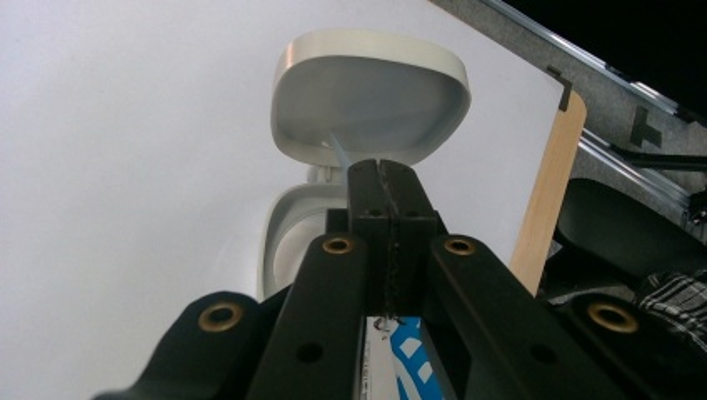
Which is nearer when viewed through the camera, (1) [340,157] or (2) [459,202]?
(1) [340,157]

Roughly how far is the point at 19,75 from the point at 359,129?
0.27 meters

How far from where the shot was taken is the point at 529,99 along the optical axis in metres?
0.38

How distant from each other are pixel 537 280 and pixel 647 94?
1.51 meters

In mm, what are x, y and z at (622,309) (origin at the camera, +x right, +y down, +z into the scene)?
(48, 19, 63)

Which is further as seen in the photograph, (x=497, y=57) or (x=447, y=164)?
(x=497, y=57)

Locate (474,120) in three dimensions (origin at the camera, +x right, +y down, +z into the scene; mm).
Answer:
(116, -77, 349)

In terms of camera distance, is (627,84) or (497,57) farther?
(627,84)

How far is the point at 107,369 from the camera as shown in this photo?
218 millimetres

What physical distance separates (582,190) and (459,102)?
34.7cm

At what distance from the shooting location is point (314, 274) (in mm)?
71

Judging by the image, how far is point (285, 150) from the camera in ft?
0.55

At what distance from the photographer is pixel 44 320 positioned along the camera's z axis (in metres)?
0.22

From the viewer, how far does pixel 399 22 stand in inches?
14.40

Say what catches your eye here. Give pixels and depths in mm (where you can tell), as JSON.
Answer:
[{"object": "thin pale strip", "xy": [344, 162]}, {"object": "lid", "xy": [372, 100], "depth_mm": 142}]

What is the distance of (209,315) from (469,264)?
0.165 ft

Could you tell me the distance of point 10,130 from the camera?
0.813 feet

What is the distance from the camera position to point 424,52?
4.65 inches
